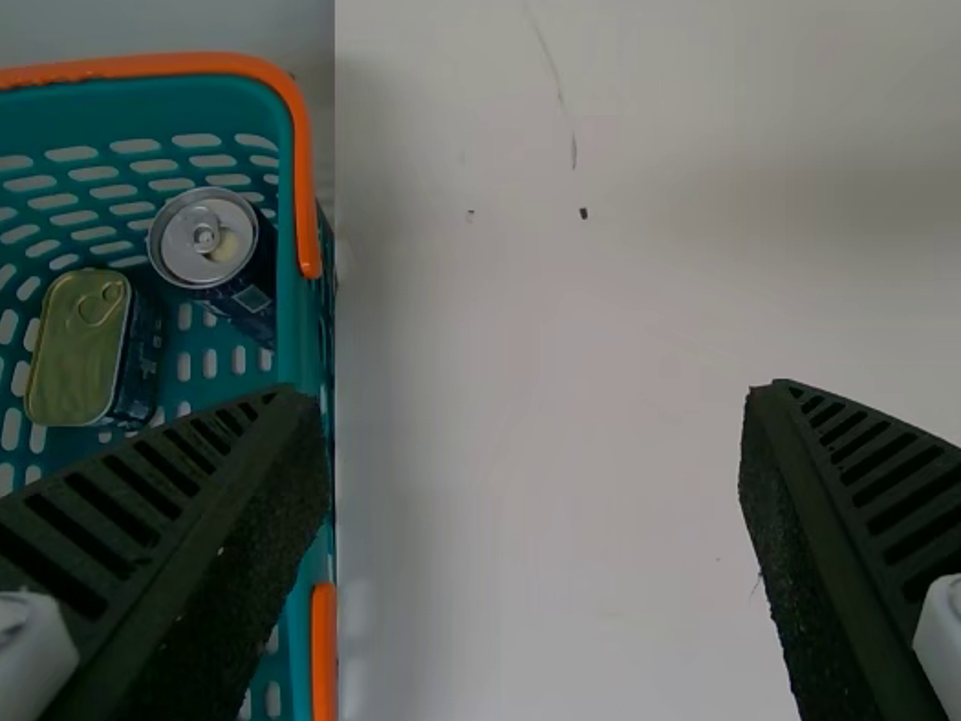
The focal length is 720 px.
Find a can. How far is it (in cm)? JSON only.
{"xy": [209, 240], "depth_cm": 34.9}
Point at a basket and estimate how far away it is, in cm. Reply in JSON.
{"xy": [99, 138], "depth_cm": 37.3}
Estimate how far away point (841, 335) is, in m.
0.353
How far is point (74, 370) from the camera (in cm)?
43.7
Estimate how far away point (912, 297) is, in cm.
35.9
